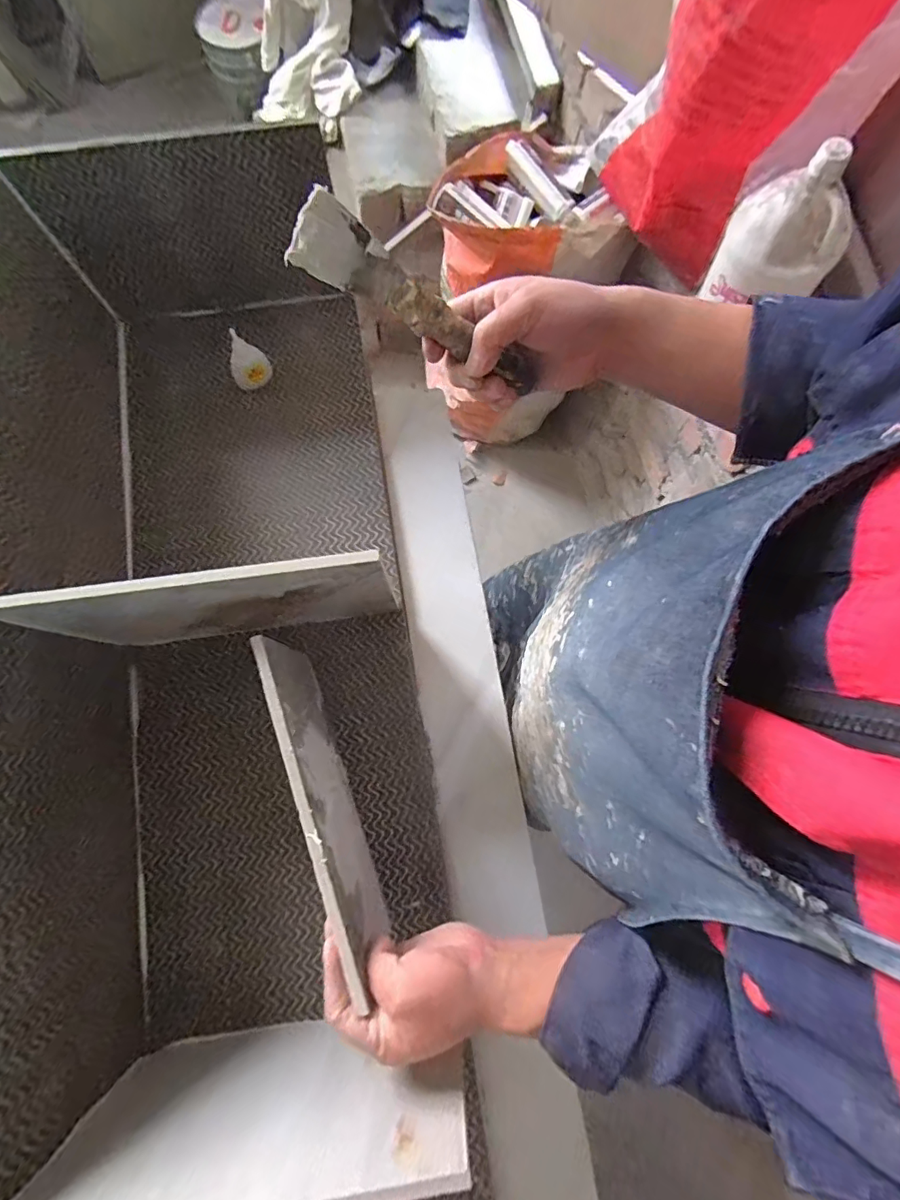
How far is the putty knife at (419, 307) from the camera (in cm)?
36.2
